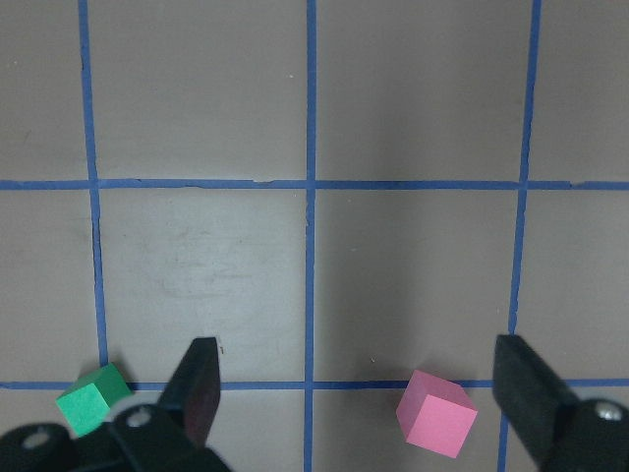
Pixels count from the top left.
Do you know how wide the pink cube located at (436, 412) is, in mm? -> 84 mm
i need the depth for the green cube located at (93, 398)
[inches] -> 19.2 in
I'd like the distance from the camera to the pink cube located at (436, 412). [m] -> 0.487 m
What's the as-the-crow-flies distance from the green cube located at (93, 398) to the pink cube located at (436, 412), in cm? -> 36.5 cm
